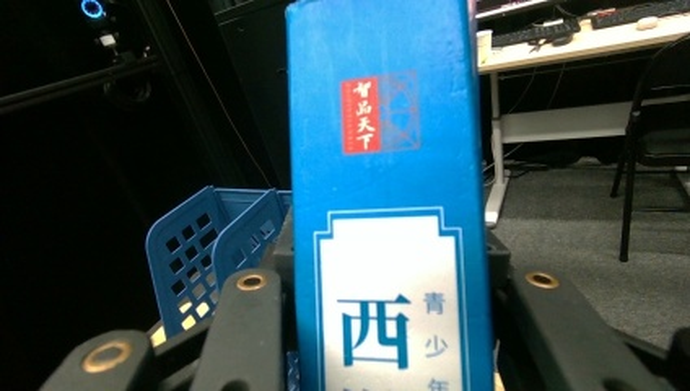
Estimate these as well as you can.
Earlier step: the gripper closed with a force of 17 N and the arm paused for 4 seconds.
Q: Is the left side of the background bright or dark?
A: The left side of the background is mostly very dark.
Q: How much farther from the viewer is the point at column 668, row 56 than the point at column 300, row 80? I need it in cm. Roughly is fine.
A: 92cm
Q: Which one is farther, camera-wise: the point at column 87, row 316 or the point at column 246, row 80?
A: the point at column 246, row 80
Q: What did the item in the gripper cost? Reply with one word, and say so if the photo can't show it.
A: Unknown
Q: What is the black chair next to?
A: The black chair is next to a white desk.
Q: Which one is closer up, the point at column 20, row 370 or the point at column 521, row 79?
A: the point at column 20, row 370
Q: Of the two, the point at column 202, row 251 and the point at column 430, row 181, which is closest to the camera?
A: the point at column 430, row 181
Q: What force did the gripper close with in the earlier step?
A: The gripper closed with a force of 17 N.
